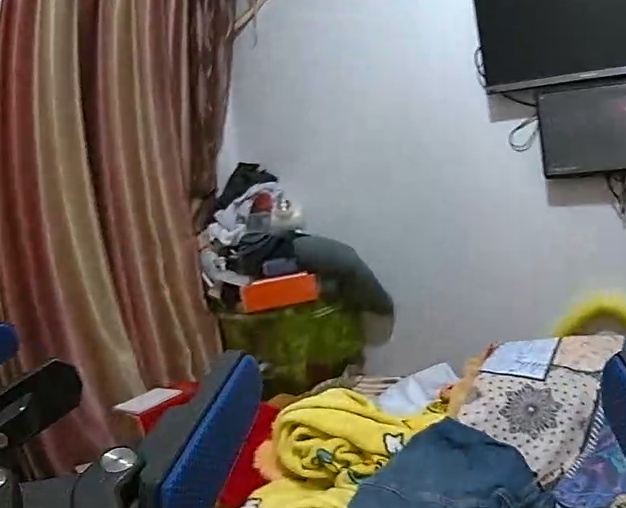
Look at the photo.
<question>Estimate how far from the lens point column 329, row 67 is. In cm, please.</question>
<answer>201.0 centimeters</answer>
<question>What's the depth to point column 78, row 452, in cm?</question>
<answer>155.0 centimeters</answer>
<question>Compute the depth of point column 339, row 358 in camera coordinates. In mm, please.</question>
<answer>1932 millimeters</answer>
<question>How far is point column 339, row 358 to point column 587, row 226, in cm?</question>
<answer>105.9 centimeters</answer>
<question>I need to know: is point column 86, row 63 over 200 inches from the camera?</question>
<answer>nope</answer>
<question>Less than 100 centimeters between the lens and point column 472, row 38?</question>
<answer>nope</answer>
